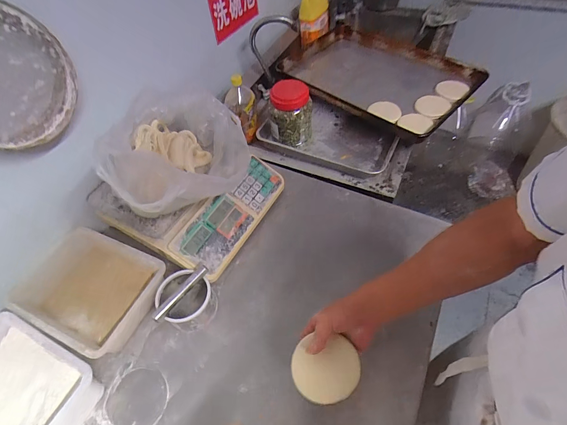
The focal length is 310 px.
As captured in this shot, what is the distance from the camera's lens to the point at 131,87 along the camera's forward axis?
3.671 feet

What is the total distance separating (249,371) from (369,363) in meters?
0.233

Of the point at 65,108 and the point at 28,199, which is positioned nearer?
the point at 65,108

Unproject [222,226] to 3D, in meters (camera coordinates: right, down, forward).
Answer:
(-0.141, 0.033, 0.714)

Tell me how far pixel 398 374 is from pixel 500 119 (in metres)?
2.190

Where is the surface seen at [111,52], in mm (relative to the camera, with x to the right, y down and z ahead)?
(-539, -503, 963)

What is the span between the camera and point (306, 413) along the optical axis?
0.540 metres

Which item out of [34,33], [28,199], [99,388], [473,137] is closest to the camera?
[34,33]

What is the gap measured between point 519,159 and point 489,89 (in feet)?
1.736

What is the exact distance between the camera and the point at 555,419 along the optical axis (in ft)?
0.834

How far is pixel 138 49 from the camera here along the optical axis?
93.2 centimetres

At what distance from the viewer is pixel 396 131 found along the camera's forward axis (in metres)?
0.996

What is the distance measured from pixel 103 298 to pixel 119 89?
0.821 m

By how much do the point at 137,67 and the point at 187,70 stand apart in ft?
0.526

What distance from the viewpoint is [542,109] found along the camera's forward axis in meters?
2.096

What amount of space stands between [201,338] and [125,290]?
19.5 cm

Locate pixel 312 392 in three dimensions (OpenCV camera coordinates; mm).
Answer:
(43, 270, 462)

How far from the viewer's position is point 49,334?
562 mm

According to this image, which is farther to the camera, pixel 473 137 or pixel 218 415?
pixel 473 137

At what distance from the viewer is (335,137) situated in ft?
3.428

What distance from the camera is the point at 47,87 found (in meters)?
0.556

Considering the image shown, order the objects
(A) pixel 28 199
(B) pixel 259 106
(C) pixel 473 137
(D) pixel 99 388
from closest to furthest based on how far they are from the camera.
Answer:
(D) pixel 99 388 → (A) pixel 28 199 → (B) pixel 259 106 → (C) pixel 473 137

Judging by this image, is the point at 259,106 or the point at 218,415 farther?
the point at 259,106
